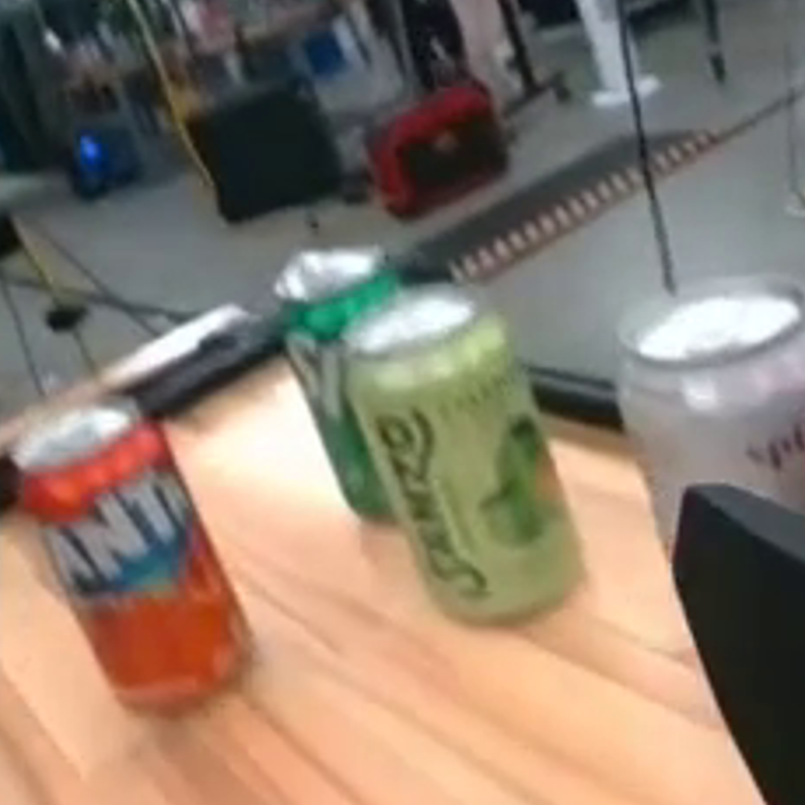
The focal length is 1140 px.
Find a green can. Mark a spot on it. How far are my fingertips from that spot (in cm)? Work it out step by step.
Where the fingertips would meet: at (351, 524), depth ~ 10.9 cm
Green can: at (439, 390), depth ~ 41.0 cm
Ahead = object depth - fingertip depth = 41.0 - 10.9 = 30.1 cm
Right of the fingertips ~ 6.1 cm
Down from the fingertips ~ 0.3 cm
Distance = sqrt(ahead**2 + right**2 + down**2) = sqrt(30.1**2 + 6.1**2 + 0.3**2) = 30.7 cm
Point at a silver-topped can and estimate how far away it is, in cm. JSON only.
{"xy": [726, 355], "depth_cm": 31.6}
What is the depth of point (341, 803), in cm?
38.5
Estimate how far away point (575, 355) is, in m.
2.613
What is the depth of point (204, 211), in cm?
529.1
